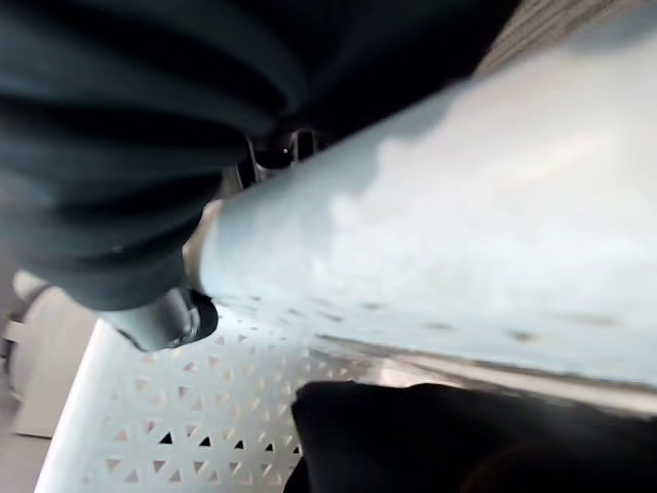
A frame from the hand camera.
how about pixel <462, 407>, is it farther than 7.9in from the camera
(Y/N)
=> N
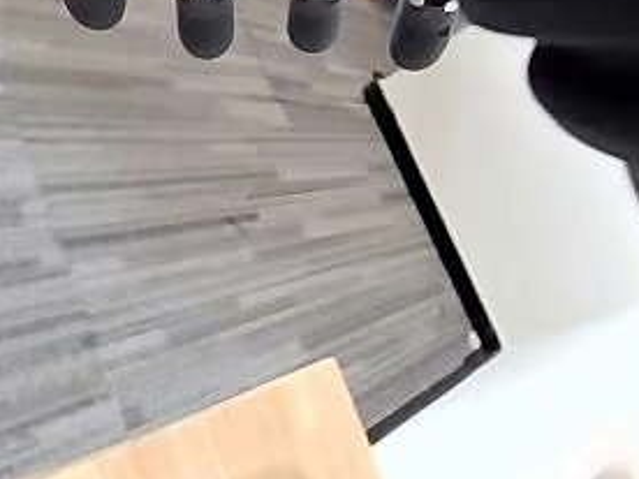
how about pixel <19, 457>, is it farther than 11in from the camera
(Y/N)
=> Y
